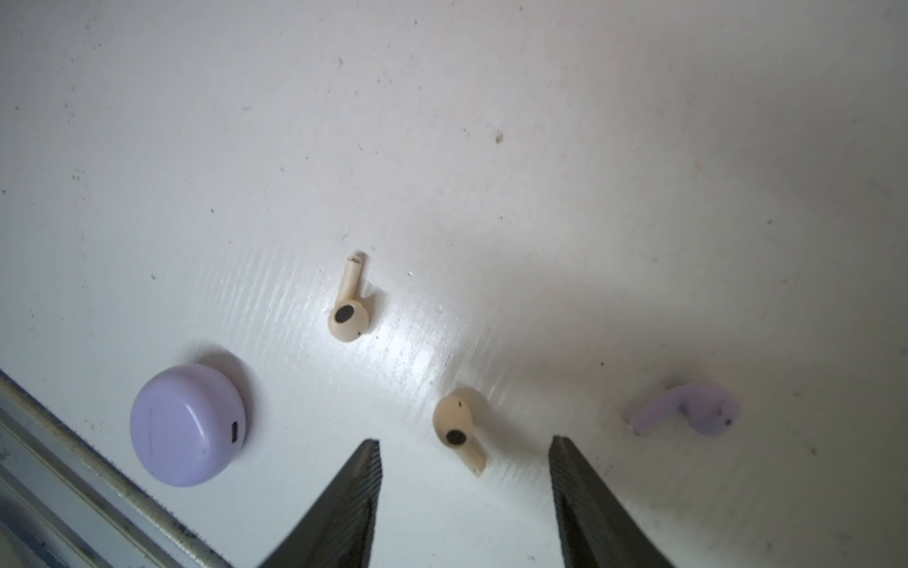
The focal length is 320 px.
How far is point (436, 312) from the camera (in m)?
0.127
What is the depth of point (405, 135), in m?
0.127
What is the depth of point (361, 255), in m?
0.133
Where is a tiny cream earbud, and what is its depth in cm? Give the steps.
Pixel: (452, 419)
Edges: (445, 398), (468, 467)
Apparent span = sqrt((468 - 445)**2 + (467 - 398)**2) = 73 px
Actual span ~ 2.7 cm
Distance = focal length * actual span / apparent span = 320 * 2.7 / 73 = 11.8 cm
